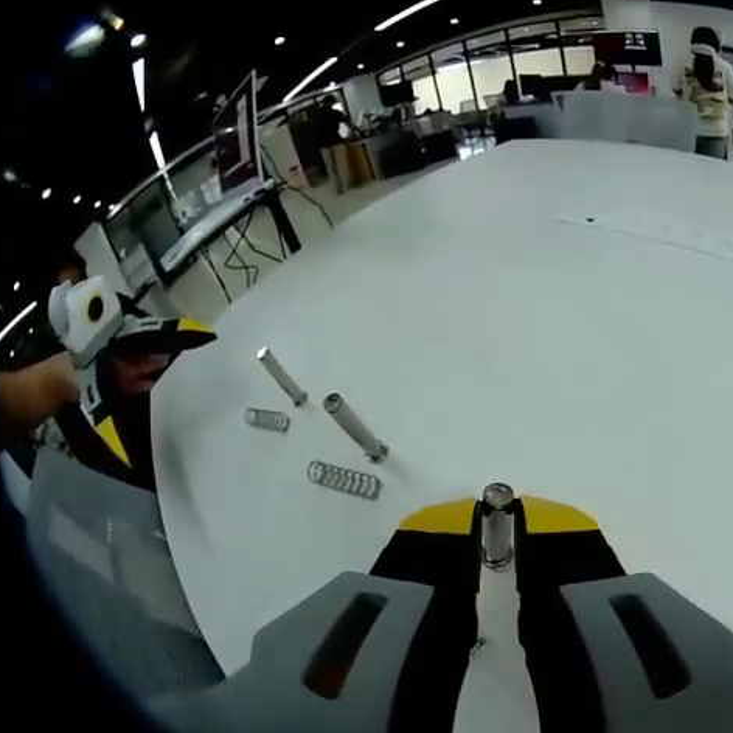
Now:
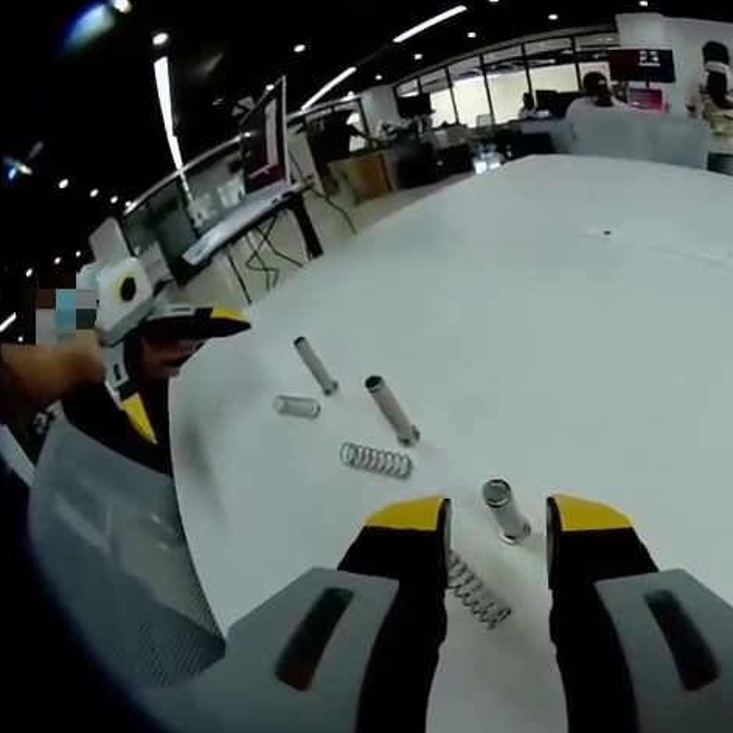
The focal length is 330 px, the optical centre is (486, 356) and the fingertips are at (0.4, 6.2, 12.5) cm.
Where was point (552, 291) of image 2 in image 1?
[536, 285]
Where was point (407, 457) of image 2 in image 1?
[375, 476]
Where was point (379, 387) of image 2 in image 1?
[338, 406]
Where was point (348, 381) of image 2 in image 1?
[318, 391]
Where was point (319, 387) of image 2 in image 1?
[288, 398]
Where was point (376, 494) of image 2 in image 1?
[349, 514]
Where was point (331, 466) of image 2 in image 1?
[301, 484]
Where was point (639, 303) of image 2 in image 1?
[628, 297]
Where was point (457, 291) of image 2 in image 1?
[435, 288]
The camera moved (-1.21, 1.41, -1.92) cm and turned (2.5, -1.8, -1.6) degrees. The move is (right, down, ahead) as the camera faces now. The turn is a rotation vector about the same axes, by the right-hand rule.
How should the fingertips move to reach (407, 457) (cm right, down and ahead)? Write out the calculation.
In image 1: (375, 476)
Lens distortion: too large to triangulate
Depth by eye ≈ 20.0 cm
Right of the camera ≈ -5.1 cm
Down from the camera ≈ 6.5 cm
Offset = (right, down, depth) − fingertips = (-5.1, 6.5, 20.0) − (0.4, 6.2, 12.5) = (-5.5, 0.3, 7.5) cm
Would the fingertips close on that exact spot? no
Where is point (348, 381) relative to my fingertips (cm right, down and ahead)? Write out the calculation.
In image 1: (318, 391)
Lens distortion: too large to triangulate
Depth by eye ≈ 27.4 cm
Right of the camera ≈ -12.2 cm
Down from the camera ≈ 2.2 cm
Offset = (right, down, depth) − fingertips = (-12.2, 2.2, 27.4) − (0.4, 6.2, 12.5) = (-12.6, -4.0, 14.9) cm
Would the fingertips close on that exact spot? no
